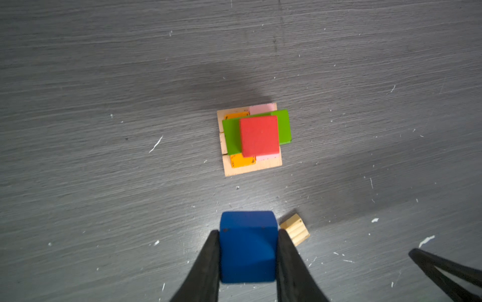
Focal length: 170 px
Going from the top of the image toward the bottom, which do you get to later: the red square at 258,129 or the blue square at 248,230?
The blue square.
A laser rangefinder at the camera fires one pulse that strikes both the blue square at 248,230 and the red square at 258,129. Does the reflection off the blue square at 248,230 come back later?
No.
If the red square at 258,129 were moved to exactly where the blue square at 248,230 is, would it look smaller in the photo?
No.
